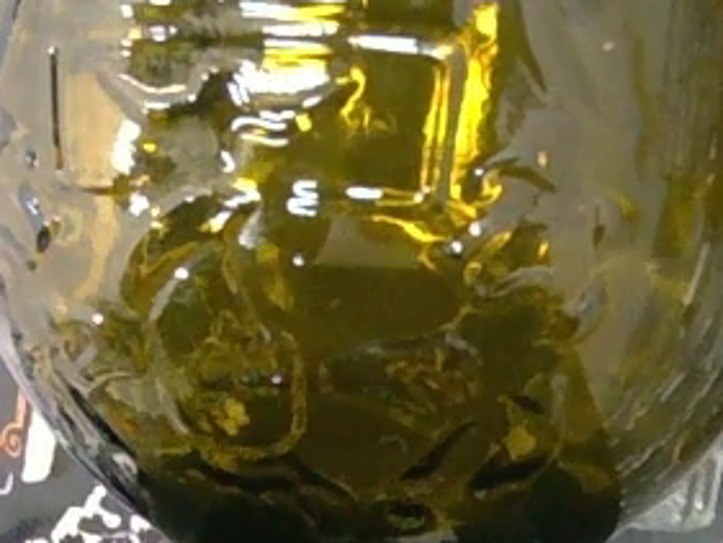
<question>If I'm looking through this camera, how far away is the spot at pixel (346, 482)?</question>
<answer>It's about 3.5 in away.</answer>
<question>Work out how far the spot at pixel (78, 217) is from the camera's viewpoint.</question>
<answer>3.6 in or so.</answer>
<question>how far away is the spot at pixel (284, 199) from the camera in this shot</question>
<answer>About 3.3 in from the camera.</answer>
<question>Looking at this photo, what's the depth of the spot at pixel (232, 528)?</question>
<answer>3.8 in from the camera.</answer>
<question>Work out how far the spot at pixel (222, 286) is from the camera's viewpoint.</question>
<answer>I'd say 3.4 in.</answer>
